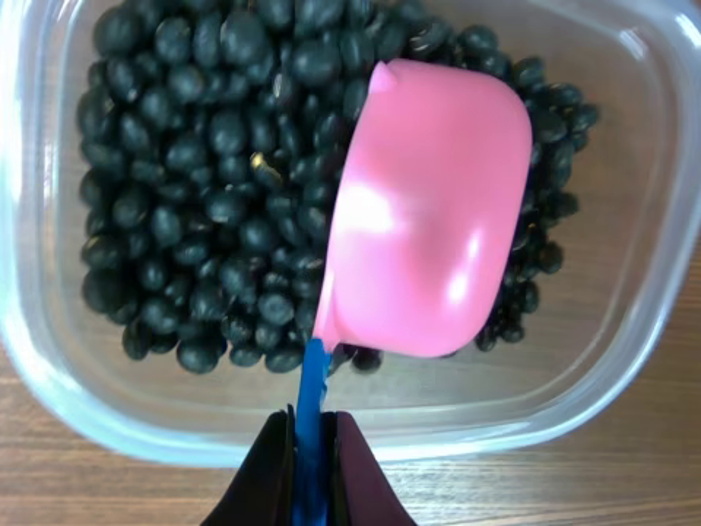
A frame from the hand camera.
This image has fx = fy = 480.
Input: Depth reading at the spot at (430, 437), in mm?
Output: 219 mm.
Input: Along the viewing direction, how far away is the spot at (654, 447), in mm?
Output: 280 mm.
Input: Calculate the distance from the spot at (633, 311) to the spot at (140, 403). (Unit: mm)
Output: 228 mm.
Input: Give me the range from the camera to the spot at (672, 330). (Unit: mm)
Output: 256 mm.
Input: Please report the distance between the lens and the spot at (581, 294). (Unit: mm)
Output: 226 mm.
